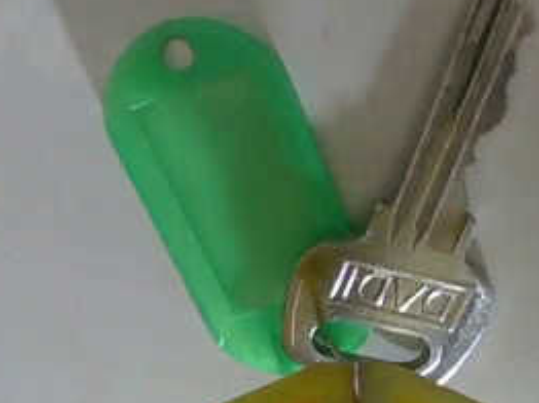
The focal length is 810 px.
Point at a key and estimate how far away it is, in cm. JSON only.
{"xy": [402, 278], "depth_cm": 9.4}
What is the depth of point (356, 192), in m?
0.094
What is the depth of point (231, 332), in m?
0.101
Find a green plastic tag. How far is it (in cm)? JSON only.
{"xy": [210, 134], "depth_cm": 9.1}
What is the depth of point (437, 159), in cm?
9.1
